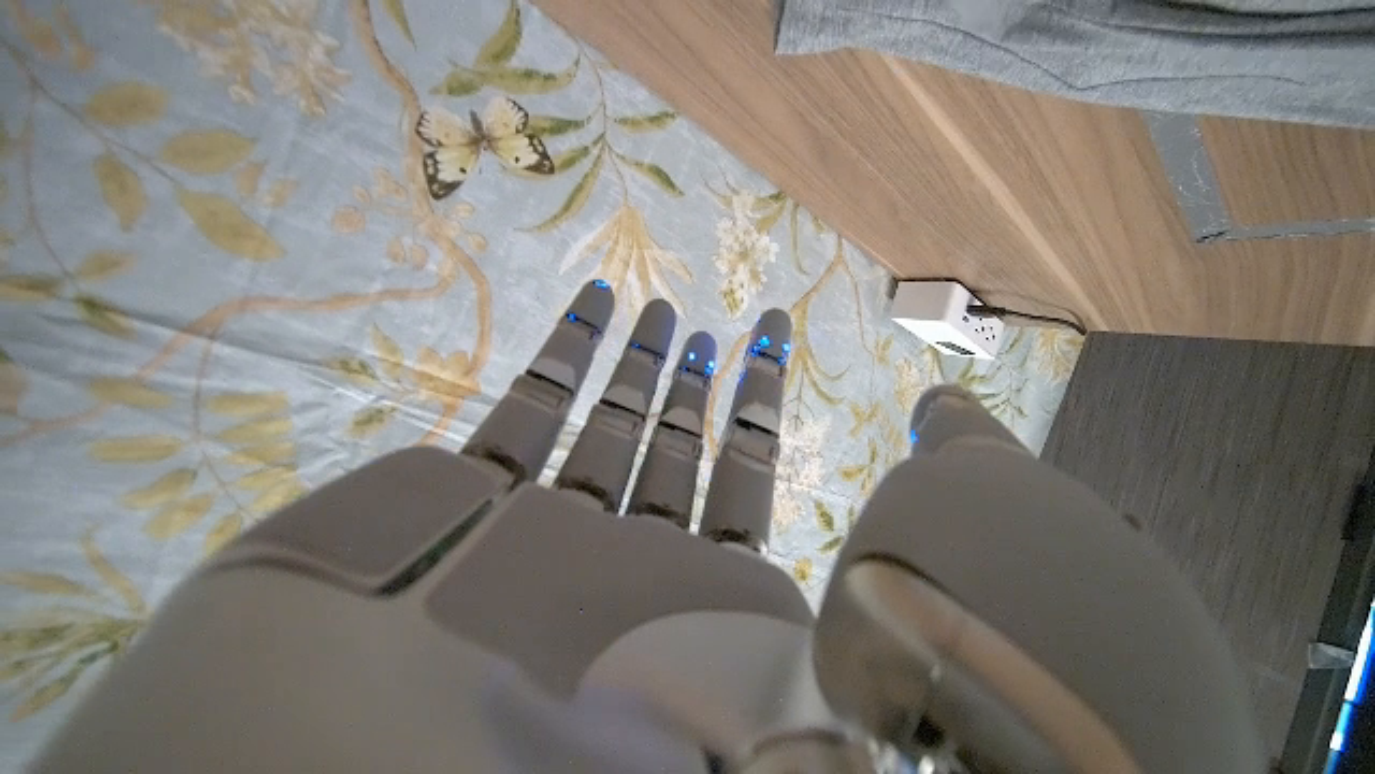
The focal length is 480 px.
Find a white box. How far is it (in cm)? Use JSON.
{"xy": [944, 323], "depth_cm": 53.5}
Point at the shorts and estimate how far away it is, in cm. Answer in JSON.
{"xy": [1077, 44], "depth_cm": 20.9}
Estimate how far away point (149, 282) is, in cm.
24.1
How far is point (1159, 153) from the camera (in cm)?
27.3
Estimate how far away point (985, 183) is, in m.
0.350
